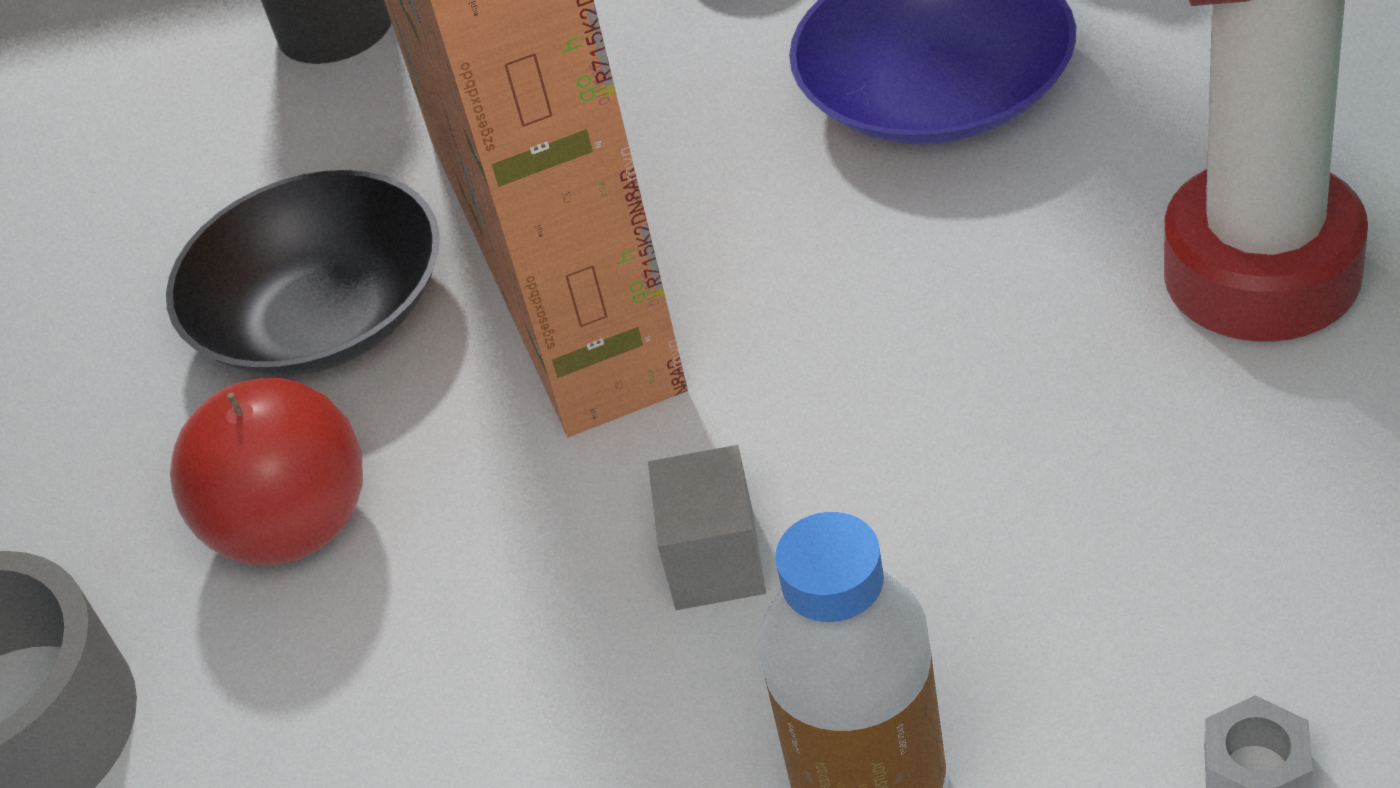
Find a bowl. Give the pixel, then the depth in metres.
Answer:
[930,63], 0.925 metres

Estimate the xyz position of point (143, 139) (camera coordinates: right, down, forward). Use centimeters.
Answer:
(-26.9, -12.3, 98.7)

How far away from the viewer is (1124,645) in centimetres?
70.3

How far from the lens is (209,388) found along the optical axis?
2.828ft

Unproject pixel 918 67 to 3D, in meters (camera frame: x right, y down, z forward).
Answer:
(0.099, -0.148, 0.924)

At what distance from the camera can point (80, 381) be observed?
878 millimetres

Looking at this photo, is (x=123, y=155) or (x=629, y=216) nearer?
(x=629, y=216)

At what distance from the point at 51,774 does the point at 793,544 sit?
0.296 metres

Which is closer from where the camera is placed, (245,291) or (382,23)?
(245,291)

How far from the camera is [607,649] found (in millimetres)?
737

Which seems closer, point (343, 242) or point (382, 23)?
point (343, 242)

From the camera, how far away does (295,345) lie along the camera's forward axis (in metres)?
0.865

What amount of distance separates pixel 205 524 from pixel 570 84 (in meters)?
0.214

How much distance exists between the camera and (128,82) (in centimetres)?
102.1

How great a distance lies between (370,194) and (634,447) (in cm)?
18.5

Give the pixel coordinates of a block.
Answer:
(706,527)

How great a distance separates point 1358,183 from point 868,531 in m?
0.356

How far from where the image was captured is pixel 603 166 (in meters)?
0.724

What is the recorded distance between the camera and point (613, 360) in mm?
790
